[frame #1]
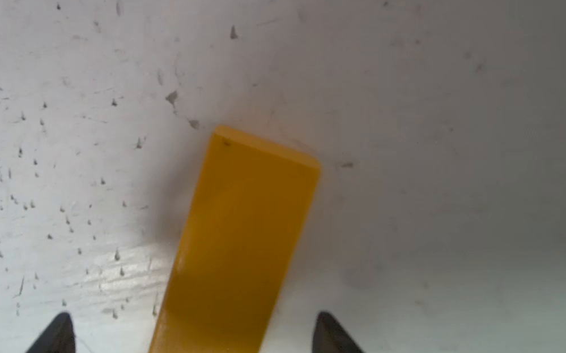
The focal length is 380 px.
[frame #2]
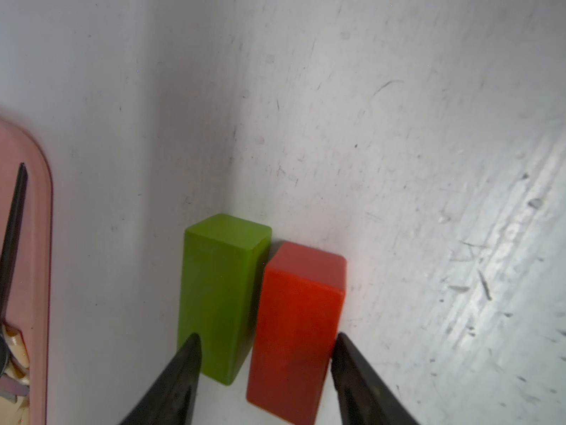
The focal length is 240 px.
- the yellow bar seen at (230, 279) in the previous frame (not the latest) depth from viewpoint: 10.7 centimetres
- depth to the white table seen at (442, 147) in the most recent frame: 9.1 centimetres
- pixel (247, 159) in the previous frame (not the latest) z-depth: 9.9 centimetres
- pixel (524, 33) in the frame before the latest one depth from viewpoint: 10.7 centimetres
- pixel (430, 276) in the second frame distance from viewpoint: 10.1 centimetres
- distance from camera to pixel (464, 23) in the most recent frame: 8.3 centimetres
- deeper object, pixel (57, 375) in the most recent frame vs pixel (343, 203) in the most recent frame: Pixel (57, 375) in the most recent frame
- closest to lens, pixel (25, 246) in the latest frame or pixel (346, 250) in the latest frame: Pixel (346, 250) in the latest frame
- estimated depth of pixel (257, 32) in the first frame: 10.5 centimetres
